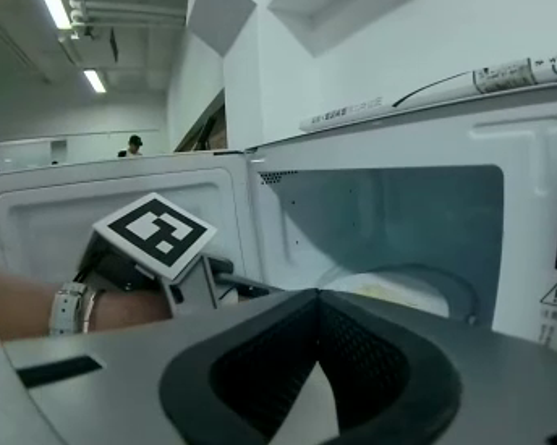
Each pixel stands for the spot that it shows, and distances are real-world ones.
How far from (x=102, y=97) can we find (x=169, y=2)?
10.778 ft

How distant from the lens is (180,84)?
2752 millimetres

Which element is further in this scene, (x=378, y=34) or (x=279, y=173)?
(x=378, y=34)

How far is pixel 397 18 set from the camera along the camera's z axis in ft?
1.26

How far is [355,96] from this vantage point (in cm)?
56.4

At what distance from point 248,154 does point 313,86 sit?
502 millimetres

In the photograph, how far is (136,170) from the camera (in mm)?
270

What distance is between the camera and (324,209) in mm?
417

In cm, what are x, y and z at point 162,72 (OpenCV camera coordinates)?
(-236.4, -277.7, 408.2)

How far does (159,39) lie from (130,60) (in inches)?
39.33

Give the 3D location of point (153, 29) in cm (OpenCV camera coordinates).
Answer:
(-197.3, -265.9, 278.8)

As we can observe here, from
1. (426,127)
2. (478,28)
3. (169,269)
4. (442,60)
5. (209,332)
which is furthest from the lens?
(442,60)

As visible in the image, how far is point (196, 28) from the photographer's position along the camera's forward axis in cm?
81.5

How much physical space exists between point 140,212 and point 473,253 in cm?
43.0

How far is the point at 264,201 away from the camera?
0.34 metres

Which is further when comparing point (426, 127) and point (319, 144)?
point (319, 144)

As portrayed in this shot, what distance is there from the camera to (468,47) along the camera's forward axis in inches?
11.11

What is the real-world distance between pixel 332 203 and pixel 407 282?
7.34 inches

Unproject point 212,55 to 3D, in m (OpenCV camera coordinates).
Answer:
(-0.458, -1.030, 1.337)

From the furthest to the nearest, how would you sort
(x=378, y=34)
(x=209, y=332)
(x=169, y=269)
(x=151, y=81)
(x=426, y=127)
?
(x=151, y=81) → (x=378, y=34) → (x=169, y=269) → (x=426, y=127) → (x=209, y=332)

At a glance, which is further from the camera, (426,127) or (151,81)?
(151,81)

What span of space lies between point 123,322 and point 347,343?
0.14 metres

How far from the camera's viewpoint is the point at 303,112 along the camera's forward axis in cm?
67.9
